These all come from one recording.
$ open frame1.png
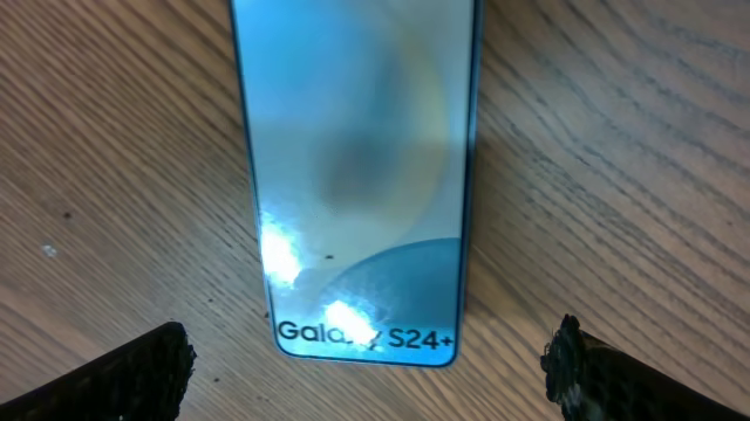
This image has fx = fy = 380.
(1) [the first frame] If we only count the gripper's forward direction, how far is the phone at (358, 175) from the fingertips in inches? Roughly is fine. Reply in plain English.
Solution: Approximately 2in.
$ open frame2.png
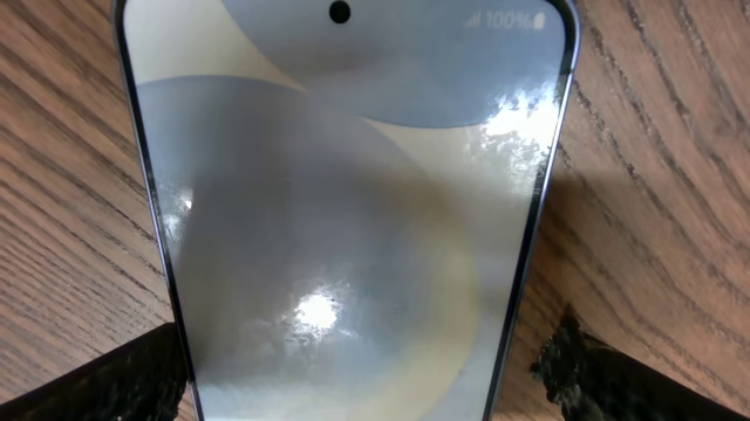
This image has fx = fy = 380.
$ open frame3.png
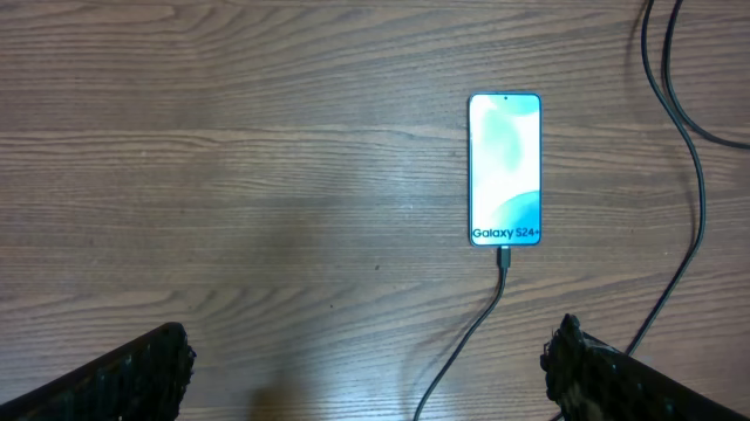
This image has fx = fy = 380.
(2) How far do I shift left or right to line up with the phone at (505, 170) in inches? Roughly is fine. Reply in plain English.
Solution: From here, 5in right.
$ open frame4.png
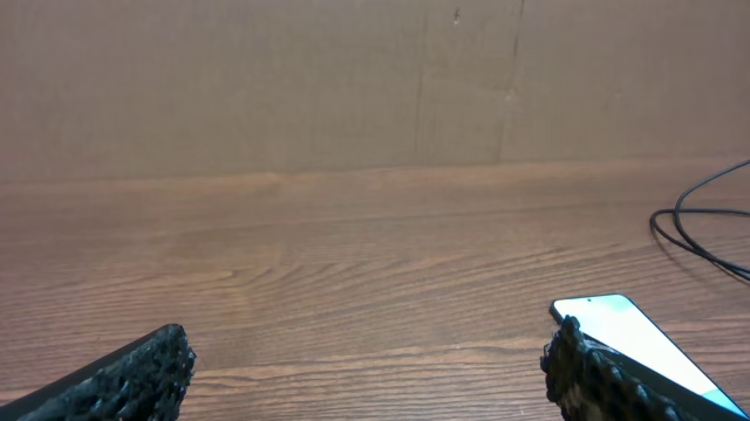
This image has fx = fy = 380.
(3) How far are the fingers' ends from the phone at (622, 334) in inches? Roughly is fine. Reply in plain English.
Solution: It's 12in.
